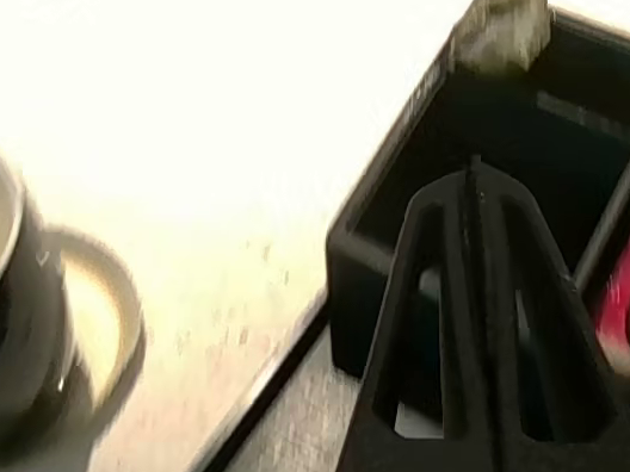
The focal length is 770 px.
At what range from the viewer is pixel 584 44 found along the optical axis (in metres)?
0.271

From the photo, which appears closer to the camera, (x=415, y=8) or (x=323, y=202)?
(x=323, y=202)

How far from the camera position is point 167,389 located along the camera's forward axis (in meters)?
0.295

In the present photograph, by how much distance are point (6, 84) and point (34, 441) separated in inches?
7.75

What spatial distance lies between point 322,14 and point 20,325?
255mm

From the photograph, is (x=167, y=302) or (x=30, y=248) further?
(x=167, y=302)

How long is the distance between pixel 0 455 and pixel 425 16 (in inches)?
11.64

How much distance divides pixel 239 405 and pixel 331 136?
0.148 metres

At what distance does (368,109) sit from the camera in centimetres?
37.9

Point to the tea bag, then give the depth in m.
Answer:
(504, 22), 0.258 m

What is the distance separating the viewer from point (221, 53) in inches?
15.95

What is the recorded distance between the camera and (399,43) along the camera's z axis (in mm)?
407

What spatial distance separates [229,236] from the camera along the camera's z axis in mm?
339

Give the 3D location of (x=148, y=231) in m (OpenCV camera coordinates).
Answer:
(-0.070, -0.002, 0.341)

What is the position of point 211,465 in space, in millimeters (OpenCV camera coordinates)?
(-33, 75, 259)

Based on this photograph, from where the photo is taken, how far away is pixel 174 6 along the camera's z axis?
1.400ft

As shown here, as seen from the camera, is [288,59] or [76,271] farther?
[288,59]

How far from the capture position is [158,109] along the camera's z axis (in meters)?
0.382
